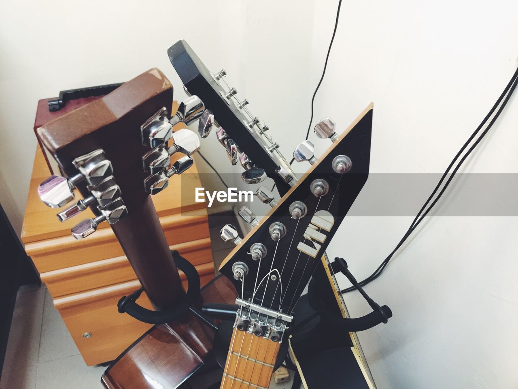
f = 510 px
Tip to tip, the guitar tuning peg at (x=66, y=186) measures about 53 millimeters.
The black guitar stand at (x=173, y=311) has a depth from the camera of 571 millimeters.
